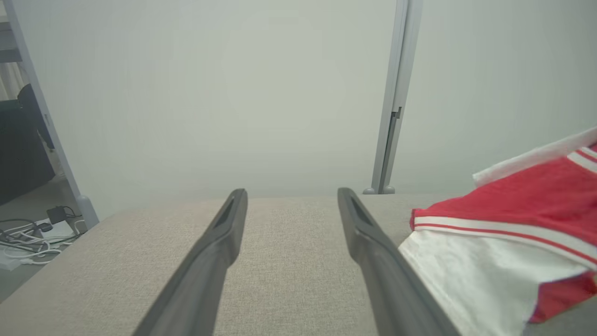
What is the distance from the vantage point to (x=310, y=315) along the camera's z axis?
0.217 meters

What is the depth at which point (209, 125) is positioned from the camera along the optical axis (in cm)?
65.0

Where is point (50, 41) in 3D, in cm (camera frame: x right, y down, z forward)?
(-62.8, -35.2, 53.0)

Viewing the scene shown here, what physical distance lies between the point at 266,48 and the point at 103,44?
0.410 metres

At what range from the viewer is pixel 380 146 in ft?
2.336

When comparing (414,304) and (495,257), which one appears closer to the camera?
(414,304)

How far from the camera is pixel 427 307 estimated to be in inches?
2.19

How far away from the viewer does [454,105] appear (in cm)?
67.4

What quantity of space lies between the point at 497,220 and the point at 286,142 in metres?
0.537

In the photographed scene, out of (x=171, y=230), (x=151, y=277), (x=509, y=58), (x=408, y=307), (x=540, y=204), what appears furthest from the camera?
(x=509, y=58)

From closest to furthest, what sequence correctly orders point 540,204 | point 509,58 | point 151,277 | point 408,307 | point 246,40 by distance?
point 408,307, point 540,204, point 151,277, point 246,40, point 509,58

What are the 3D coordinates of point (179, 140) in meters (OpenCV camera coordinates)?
(-0.345, -0.115, 0.659)

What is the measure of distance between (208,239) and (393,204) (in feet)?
1.322

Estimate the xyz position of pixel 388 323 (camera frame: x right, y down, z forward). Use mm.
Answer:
(24, 38, 60)

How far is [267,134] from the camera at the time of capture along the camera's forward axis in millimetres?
671

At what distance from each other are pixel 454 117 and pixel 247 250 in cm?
73.0

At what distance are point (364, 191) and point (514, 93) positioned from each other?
543mm

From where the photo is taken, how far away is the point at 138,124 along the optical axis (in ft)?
2.075

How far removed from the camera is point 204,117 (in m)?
0.640

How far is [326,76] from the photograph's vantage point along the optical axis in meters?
0.619

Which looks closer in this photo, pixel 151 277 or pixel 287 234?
pixel 151 277

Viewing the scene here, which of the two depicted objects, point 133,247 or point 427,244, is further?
point 133,247

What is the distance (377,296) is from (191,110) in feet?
2.248
